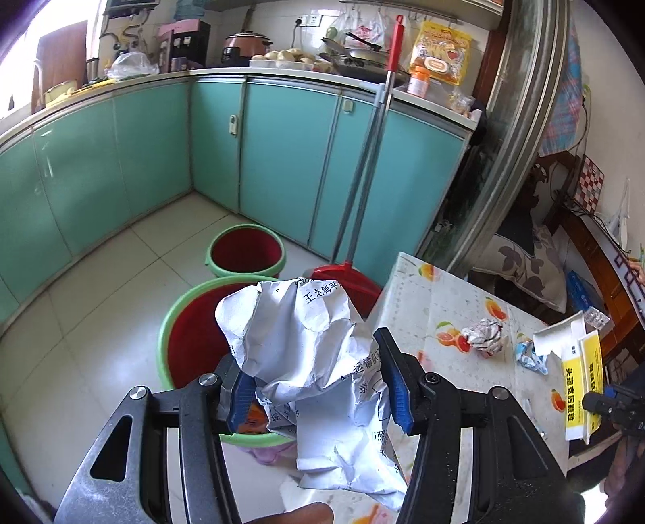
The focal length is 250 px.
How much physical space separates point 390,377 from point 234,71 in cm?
114.4

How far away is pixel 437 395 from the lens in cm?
6.4

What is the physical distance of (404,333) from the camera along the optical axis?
0.381 metres

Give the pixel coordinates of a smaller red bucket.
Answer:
(246, 254)

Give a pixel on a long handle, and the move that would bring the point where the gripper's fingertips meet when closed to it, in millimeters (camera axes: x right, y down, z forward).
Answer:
[363, 194], offset (130, -237, 547)

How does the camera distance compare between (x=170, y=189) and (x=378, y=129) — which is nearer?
(x=378, y=129)

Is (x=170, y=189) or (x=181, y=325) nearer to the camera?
(x=181, y=325)

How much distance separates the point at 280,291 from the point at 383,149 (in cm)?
77.0

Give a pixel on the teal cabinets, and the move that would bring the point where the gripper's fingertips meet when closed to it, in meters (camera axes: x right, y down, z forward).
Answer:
(282, 153), offset (-0.140, -0.479, 0.782)

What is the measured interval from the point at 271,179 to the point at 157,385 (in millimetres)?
912

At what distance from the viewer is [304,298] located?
0.085 m

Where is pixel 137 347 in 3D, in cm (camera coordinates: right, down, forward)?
(-63.4, 28.9, 66.5)

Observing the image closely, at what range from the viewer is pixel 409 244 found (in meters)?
0.857

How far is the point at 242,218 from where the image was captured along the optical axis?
1270mm

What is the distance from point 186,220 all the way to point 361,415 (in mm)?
1359

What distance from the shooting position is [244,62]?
0.898 m

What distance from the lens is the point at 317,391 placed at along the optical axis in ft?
0.244

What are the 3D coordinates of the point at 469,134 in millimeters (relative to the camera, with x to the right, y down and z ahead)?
(442, -380, 550)

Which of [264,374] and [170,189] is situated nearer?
[264,374]

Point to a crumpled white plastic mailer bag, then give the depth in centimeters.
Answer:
(306, 343), 7.7 centimeters

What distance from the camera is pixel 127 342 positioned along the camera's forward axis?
66.3cm
